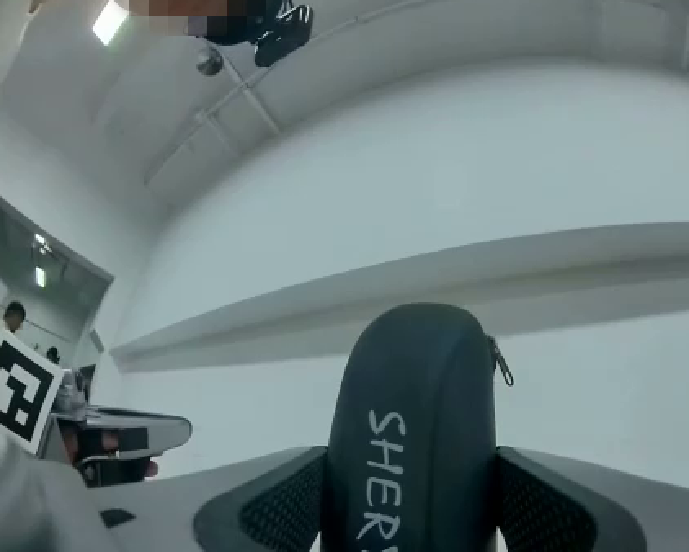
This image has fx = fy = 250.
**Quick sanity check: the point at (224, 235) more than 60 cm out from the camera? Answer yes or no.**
Yes.

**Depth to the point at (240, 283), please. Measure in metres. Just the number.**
0.871

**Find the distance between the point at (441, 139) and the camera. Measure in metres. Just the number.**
0.783

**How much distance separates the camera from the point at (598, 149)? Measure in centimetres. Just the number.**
45.1

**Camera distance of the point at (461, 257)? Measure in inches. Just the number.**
20.3

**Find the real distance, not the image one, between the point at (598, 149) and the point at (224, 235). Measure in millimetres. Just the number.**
1485

